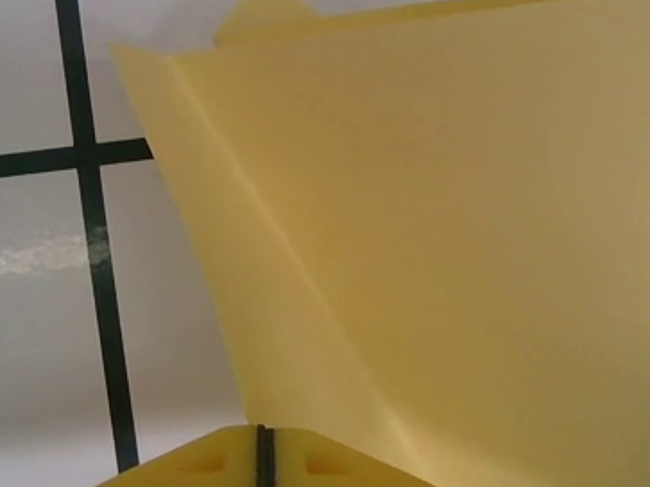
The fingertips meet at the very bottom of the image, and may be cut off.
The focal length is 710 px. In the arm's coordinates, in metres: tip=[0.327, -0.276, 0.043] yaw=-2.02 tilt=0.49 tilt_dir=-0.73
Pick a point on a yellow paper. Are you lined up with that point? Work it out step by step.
Yellow paper: at (448, 203)
Where the gripper would land: (237, 395)
Error right in the image ~ 0.039 m
Error up in the image ~ 0.034 m
Image right, in the arm's axes = (cos(yaw), sin(yaw)) = (cos(-2.02), sin(-2.02)) = (-0.434, -0.901)
Image up, in the arm's axes = (-sin(yaw), cos(yaw)) = (0.901, -0.434)
Move = error right * image right + error up * image up = 0.039 * (-0.434, -0.901) + 0.034 * (0.901, -0.434) = (0.014, -0.050) m
Target = tip + move = (0.327, -0.276) + (0.014, -0.050) = (0.341, -0.326) m
Distance to move = sqrt(0.014**2 + (-0.050)**2) = 0.052 m
Lined up (within 0.02 m)? 0.052 >= 0.02, so no
